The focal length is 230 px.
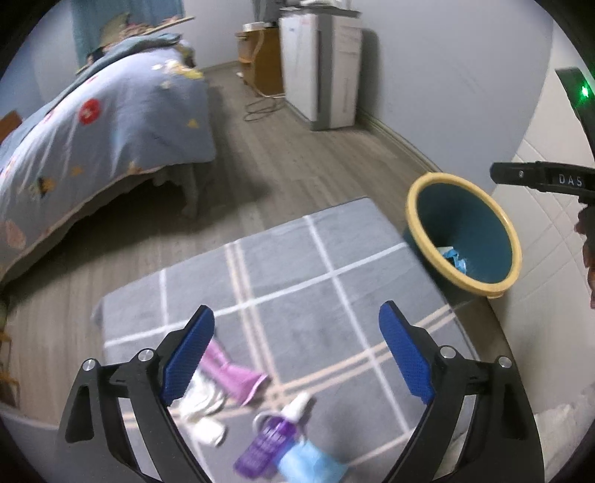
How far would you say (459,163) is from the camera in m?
0.596

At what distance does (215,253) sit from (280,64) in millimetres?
1410

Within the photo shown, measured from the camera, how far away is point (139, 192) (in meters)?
0.781

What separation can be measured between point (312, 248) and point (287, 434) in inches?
9.86

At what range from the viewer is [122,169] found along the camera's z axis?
47.1cm

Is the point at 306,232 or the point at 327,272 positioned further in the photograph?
the point at 306,232

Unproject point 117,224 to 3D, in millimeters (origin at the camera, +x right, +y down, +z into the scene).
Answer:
(-709, -81, 687)

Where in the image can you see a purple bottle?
[266, 444]

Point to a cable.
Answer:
(260,106)

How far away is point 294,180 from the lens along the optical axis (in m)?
0.768

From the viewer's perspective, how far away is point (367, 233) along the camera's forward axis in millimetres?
343

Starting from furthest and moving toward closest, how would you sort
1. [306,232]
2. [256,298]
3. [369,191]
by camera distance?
[369,191] > [306,232] > [256,298]

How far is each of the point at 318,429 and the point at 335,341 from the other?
11.5 cm

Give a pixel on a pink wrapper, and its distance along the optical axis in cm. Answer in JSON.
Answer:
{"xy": [232, 373], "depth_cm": 21.8}

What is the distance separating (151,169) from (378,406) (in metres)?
0.691

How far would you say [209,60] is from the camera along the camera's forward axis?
80.02 inches

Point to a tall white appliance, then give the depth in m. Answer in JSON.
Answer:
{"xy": [320, 67], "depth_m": 0.714}

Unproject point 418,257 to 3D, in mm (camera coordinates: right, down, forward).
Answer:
(188, 18, 322)

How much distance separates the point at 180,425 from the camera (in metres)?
0.192

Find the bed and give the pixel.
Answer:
[93, 123]

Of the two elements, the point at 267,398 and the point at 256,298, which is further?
the point at 256,298

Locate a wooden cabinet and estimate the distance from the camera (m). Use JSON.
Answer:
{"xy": [260, 60], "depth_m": 1.067}

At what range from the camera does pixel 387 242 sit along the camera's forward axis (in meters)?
0.333
